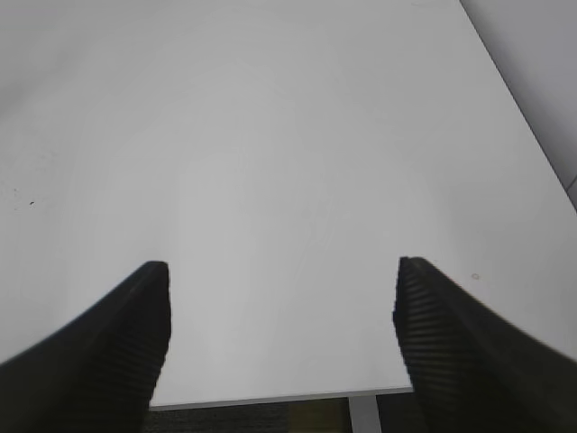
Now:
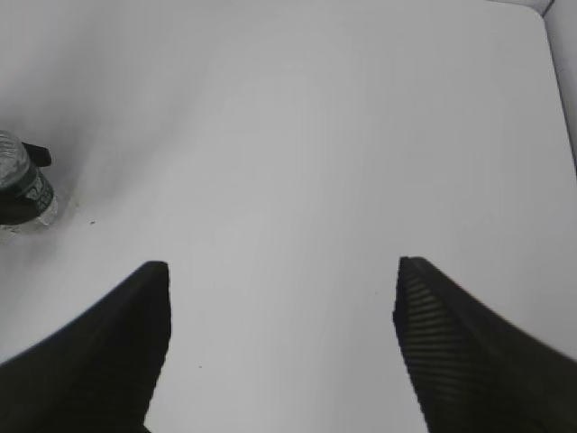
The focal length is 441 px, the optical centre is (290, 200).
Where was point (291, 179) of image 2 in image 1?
[233, 130]
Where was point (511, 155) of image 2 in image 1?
[438, 79]
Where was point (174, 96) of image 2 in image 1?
[103, 81]
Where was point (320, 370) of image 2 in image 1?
[294, 289]
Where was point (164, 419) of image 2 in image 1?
hidden
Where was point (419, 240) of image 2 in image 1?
[370, 159]
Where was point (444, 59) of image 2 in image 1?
[358, 19]
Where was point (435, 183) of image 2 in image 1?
[374, 111]
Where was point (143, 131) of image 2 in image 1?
[75, 113]
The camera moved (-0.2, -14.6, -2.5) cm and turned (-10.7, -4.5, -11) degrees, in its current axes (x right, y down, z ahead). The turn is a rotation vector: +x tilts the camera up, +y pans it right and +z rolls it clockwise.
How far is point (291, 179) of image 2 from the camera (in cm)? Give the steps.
Match in image 1: (233, 130)
Lens distortion: small
Without the rotation = (233, 130) rotated by (10.7, 4.5, 11) degrees = (289, 36)
Parallax in y = 36 - 179 = -143 px
Pixels from centre = 36 - 200 = -164 px
Depth = (focal length * move down - pixels from centre * move ahead) / parallax = (441 * (-14.6) - (-164) * (-2.5)) / (-143) = (-6438.6 - 410) / (-143) = -6848.6 / (-143) = 47.9 cm
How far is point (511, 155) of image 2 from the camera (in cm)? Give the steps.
Match in image 1: (438, 79)
Lens distortion: small
Without the rotation = (438, 79) rotated by (10.7, 4.5, 11) degrees = (520, 17)
Parallax in y = 17 - 155 = -138 px
Pixels from centre = 17 - 200 = -183 px
Depth = (focal length * move down - pixels from centre * move ahead) / parallax = (441 * (-14.6) - (-183) * (-2.5)) / (-138) = (-6438.6 - 457.5) / (-138) = -6896.1 / (-138) = 50.0 cm
